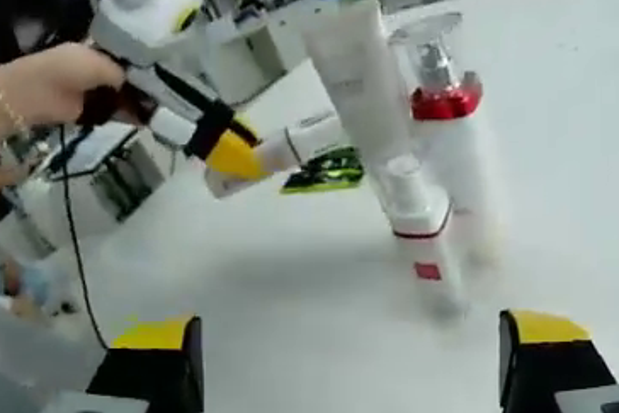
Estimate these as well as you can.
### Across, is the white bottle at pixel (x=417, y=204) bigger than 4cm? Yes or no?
No.

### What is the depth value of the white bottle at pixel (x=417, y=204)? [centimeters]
17.2cm.

